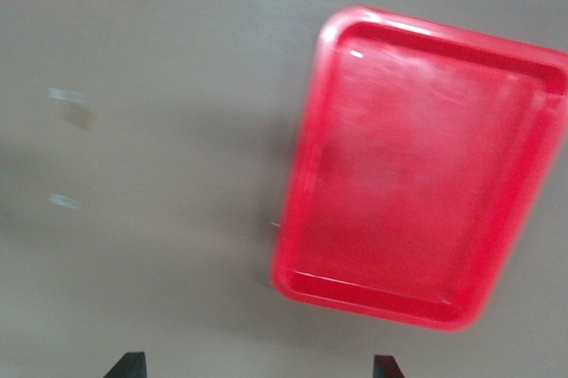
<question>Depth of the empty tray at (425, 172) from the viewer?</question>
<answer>Approx. 44.5 centimeters</answer>
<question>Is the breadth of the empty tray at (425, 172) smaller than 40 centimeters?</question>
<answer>Yes</answer>
